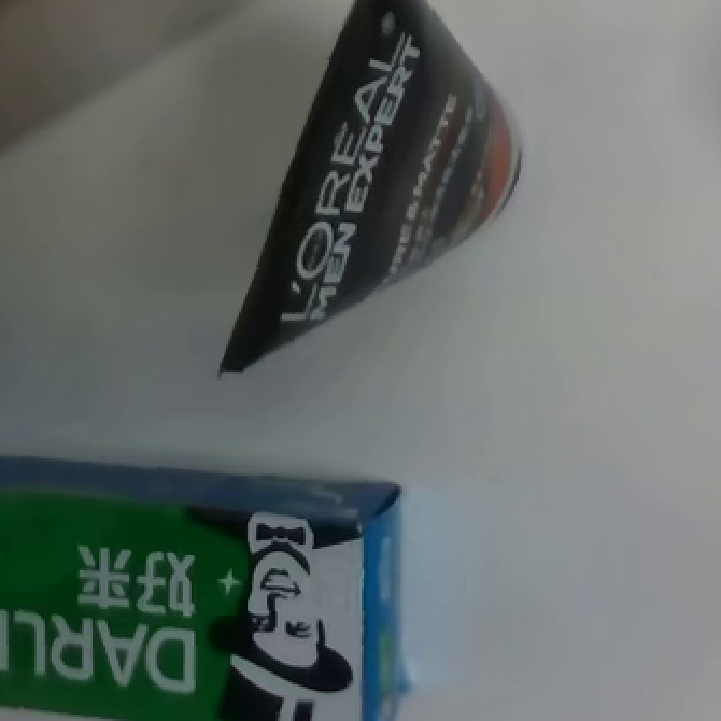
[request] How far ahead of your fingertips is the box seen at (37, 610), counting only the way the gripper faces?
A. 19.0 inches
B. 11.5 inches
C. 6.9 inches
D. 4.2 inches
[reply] C. 6.9 inches
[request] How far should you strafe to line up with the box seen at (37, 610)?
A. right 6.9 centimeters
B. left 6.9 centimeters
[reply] B. left 6.9 centimeters
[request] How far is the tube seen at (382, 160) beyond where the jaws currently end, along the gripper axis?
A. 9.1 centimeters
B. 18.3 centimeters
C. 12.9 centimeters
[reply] C. 12.9 centimeters
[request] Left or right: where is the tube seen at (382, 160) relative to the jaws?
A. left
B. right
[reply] B. right
